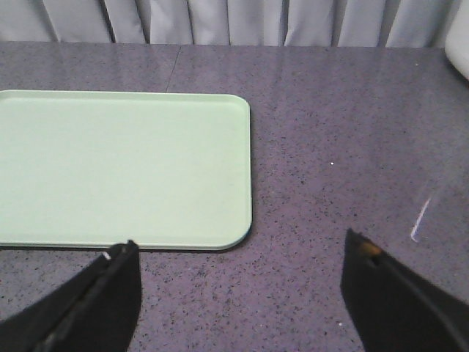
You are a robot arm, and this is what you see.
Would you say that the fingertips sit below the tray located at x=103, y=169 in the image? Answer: Yes.
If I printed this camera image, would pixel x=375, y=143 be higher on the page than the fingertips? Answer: Yes.
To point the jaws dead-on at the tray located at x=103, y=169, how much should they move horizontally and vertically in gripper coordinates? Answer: Go 6.1in left and 3.1in down.
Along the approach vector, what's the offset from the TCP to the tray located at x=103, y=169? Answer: Roughly 11.6in ahead of the tips.
